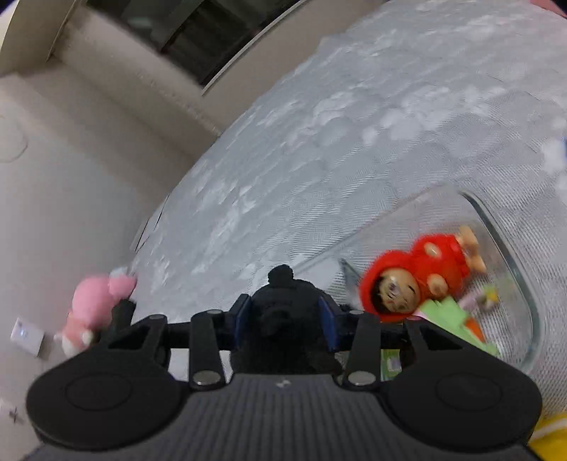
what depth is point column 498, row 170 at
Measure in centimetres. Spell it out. Seventeen centimetres.
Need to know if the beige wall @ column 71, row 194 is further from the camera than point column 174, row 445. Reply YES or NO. YES.
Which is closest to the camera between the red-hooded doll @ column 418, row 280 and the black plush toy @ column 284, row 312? The black plush toy.
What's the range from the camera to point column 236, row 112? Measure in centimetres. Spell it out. One hundred ninety-one centimetres.
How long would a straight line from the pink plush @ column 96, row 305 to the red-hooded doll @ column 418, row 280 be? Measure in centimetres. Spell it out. One hundred eight centimetres.
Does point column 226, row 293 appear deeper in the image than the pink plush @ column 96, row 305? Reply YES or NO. NO.
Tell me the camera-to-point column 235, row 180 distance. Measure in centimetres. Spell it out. Sixty-four centimetres.
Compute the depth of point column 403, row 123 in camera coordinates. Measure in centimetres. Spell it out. Twenty-nine centimetres.
